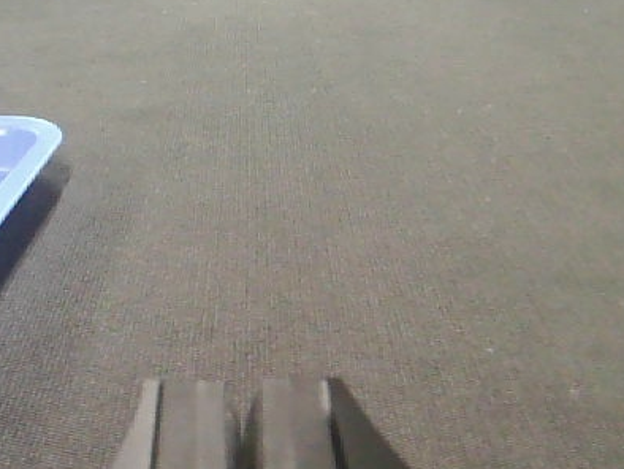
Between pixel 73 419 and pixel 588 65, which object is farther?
pixel 588 65

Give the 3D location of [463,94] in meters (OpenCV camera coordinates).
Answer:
(0.106, -0.100, 0.567)

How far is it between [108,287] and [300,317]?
0.301 feet

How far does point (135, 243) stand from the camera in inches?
15.42

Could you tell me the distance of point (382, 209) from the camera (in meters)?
0.420

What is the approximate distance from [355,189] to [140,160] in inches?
5.38

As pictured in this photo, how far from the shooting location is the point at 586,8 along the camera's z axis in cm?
73.8

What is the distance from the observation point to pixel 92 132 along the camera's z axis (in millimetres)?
515

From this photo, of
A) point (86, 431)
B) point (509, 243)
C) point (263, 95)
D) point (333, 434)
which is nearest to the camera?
point (333, 434)

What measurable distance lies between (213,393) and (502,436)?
194 mm

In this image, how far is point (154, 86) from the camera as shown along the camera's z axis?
0.593 meters

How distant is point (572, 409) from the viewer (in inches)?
11.44

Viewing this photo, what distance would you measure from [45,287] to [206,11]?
0.481 m

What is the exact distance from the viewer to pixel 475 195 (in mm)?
434

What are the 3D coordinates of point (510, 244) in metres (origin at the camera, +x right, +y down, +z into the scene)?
(0.095, 0.005, 0.388)

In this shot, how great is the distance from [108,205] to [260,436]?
0.347 meters

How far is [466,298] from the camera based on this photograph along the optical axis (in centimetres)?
34.9

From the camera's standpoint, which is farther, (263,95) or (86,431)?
(263,95)

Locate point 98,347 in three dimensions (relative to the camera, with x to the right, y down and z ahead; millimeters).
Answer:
(-87, 47, 315)

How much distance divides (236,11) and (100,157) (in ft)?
1.108

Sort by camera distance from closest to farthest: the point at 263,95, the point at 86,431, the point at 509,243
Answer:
1. the point at 86,431
2. the point at 509,243
3. the point at 263,95

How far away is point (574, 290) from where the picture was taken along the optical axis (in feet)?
1.164

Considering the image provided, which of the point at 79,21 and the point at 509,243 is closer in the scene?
the point at 509,243
